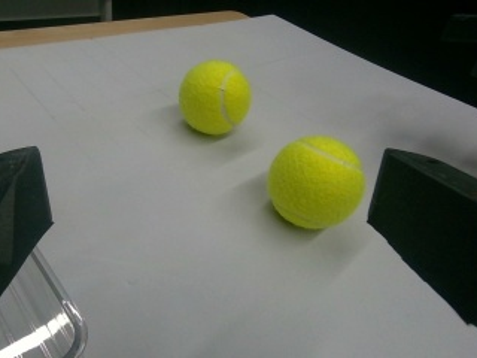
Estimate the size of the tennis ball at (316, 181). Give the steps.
Physical size ≈ 6.2 cm
Edges: (268, 193), (361, 171)
Size in pixels = √((361 − 268)² + (193 − 171)²) = 96 px
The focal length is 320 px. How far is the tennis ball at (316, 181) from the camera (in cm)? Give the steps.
Distance = focal length × physical size ÷ size in pixels = 320 × 6.2 ÷ 96 = 20.7 cm
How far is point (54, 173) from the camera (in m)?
0.244
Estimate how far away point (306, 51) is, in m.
0.551
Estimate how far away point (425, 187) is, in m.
0.074
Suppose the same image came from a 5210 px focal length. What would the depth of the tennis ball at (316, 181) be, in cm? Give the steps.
Distance = focal length × physical size ÷ size in pixels = 5210 × 6.2 ÷ 96 = 336.5 cm
